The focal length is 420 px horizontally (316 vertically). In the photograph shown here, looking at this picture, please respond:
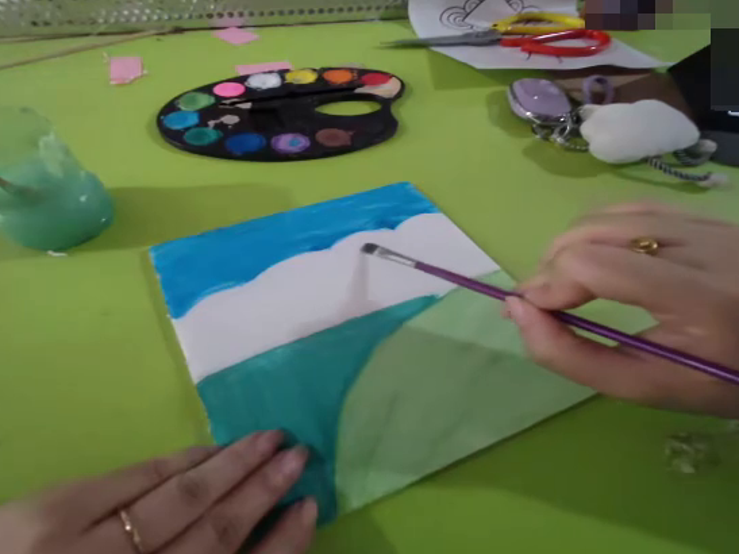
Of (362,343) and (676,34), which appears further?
(676,34)

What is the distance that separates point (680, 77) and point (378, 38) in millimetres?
285

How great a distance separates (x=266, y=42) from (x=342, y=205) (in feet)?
0.952

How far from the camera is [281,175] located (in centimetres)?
28.0

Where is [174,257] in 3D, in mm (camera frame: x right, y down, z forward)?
(-114, -14, 229)

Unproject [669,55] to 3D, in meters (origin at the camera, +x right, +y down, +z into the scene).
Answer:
(0.291, -0.289, 0.436)

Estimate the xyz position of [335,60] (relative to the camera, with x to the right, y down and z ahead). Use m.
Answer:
(-0.032, -0.278, 0.374)

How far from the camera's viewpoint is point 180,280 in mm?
221

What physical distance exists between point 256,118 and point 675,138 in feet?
0.996

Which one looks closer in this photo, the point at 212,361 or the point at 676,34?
the point at 212,361

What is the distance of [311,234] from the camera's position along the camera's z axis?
0.251 metres

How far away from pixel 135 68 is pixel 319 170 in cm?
24.3

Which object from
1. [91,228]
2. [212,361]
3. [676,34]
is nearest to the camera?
[212,361]

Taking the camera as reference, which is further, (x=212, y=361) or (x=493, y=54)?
(x=493, y=54)

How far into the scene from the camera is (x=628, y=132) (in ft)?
1.023

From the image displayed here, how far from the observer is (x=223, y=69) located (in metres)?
0.340

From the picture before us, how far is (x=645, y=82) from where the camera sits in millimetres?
416

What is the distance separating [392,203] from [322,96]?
0.159 meters

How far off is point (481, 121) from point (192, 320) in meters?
0.305

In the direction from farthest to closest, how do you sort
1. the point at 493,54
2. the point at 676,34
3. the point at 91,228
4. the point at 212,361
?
the point at 676,34, the point at 493,54, the point at 91,228, the point at 212,361

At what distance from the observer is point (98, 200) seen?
8.75 inches

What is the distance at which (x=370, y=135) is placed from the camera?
1.025 ft

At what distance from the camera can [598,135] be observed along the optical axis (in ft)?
1.036
